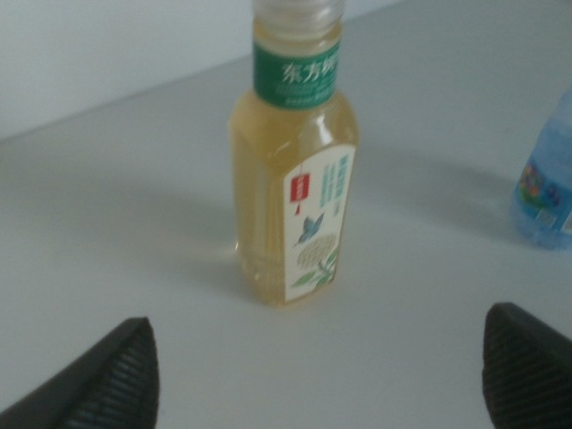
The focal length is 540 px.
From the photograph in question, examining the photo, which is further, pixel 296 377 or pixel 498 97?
pixel 498 97

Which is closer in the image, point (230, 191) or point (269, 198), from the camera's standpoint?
point (269, 198)

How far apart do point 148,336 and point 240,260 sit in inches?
10.65

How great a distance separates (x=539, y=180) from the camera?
36.8cm

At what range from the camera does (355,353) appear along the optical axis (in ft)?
1.103

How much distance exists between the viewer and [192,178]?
0.442 m

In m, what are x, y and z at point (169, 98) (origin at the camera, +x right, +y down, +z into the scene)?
(-0.108, -0.108, 0.511)

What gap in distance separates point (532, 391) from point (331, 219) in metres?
0.221

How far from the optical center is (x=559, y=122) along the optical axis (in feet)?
1.136

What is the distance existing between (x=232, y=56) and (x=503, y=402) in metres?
0.492

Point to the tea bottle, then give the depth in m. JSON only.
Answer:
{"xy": [292, 179], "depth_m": 0.269}

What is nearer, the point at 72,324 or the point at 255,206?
the point at 255,206

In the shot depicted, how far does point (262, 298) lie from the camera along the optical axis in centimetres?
36.1

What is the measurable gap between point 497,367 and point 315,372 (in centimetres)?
22.9

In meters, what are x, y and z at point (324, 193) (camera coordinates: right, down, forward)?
(0.021, -0.011, 0.291)

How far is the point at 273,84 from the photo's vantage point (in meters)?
0.241

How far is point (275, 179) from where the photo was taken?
26.7 centimetres

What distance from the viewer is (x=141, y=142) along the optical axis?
46.9cm
